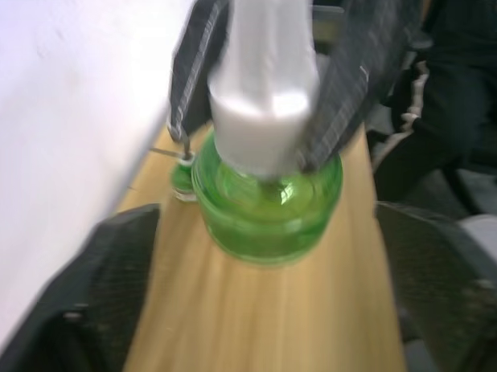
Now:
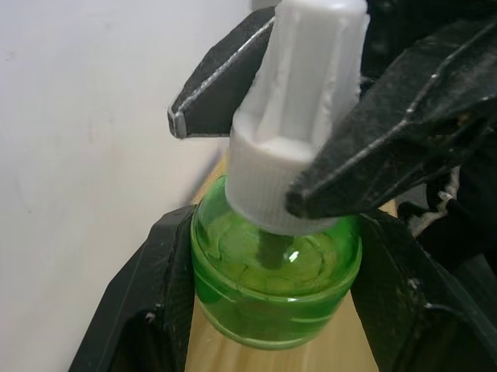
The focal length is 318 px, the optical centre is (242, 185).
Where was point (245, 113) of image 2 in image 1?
moved
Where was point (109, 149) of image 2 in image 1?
[67, 74]
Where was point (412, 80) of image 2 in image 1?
moved
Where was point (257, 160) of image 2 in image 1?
moved
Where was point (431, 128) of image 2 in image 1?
moved
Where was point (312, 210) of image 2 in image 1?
on the gripper
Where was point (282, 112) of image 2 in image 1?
moved
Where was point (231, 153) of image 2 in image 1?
moved
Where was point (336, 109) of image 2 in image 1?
moved
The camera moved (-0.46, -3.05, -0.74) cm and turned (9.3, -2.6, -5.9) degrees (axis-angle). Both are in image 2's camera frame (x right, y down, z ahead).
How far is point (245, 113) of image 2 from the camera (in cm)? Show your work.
In image 1: it moved, so can't triangulate
Depth ≈ 5.9 cm
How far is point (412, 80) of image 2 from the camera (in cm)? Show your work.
In image 1: it moved, so can't triangulate
Depth ≈ 5.9 cm
